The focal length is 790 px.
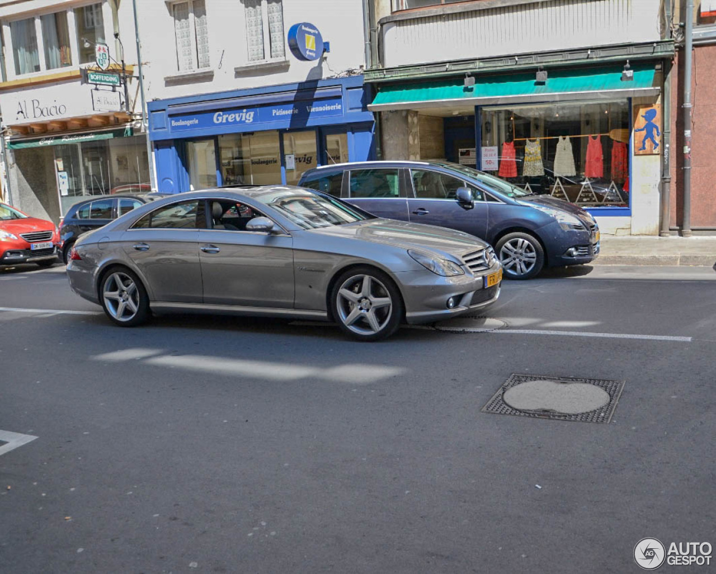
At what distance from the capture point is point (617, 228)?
50.2ft

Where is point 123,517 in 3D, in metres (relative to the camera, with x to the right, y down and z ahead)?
(-1.16, 1.14, 3.92)

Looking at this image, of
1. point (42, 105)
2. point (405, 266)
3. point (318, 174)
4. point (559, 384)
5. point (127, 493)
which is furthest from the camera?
point (42, 105)

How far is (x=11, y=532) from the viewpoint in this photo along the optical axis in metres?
3.84

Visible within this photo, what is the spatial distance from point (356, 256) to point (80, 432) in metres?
2.96

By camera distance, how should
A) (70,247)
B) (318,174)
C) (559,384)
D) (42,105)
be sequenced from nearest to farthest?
(559,384)
(318,174)
(70,247)
(42,105)

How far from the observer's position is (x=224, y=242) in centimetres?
792

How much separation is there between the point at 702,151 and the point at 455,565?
13300 millimetres

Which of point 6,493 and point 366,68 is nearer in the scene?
point 6,493

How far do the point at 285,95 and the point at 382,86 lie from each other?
2636 mm

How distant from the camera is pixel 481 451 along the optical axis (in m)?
4.55

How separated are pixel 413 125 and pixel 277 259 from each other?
10.6m

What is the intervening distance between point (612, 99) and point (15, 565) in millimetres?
13906

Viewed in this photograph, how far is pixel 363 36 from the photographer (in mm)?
17375

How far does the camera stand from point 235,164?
2009 cm

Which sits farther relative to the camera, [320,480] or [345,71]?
[345,71]

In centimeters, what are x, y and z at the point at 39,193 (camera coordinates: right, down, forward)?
(-981, -288, 2438)

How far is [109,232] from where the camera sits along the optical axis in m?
8.66

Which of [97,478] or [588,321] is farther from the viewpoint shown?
[588,321]

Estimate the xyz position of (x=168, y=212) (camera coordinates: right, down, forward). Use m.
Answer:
(-2.03, -0.80, 8.43)

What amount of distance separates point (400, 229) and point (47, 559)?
16.6ft

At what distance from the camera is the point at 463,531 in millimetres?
3604

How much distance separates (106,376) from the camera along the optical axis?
661 centimetres
